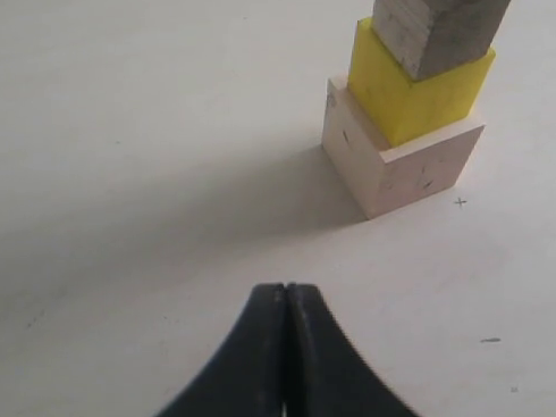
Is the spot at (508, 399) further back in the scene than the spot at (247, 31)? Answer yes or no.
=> No.
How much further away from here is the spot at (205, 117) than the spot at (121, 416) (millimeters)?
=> 119 mm.
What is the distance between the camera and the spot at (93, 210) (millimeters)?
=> 427 mm.
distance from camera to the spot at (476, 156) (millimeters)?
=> 456 mm.
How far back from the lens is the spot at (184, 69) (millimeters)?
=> 501 mm.
